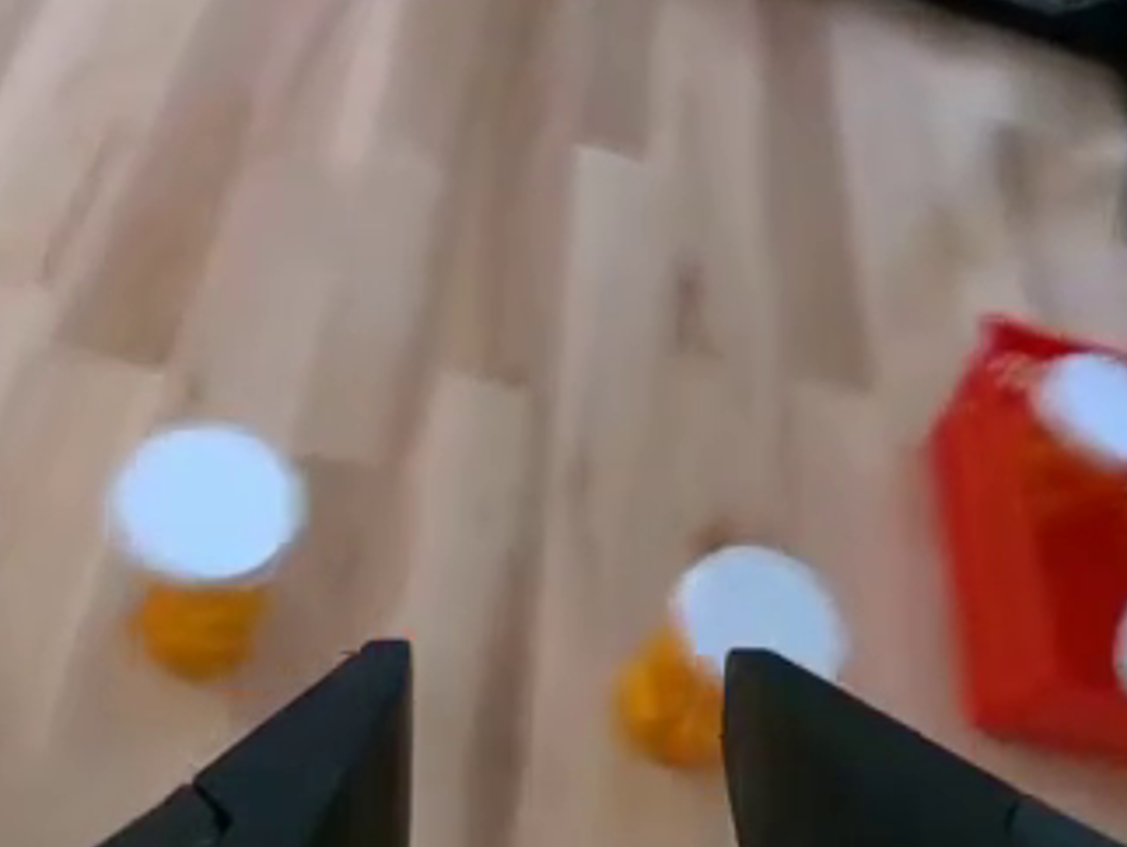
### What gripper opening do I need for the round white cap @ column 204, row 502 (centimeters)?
4.6 cm

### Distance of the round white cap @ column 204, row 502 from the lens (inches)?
10.9 in

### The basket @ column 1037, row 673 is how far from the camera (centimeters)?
35.2 cm

